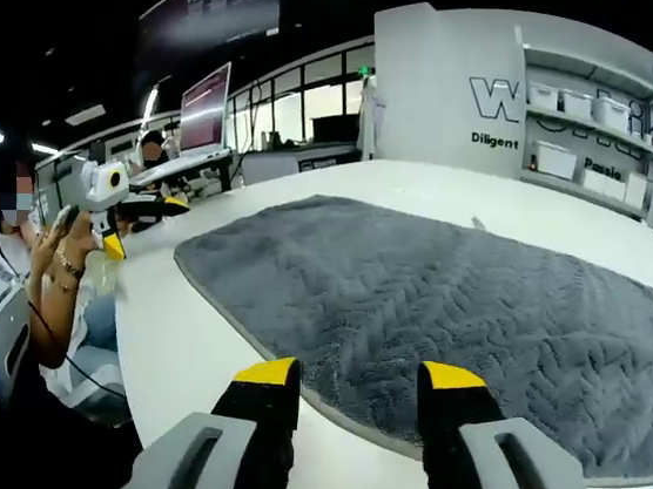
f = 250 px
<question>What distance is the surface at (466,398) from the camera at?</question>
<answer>2.5 inches</answer>
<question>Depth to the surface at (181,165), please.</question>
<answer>20.2 inches</answer>
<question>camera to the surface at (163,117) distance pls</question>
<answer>208.5 inches</answer>
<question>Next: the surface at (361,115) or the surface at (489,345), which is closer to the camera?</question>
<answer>the surface at (489,345)</answer>
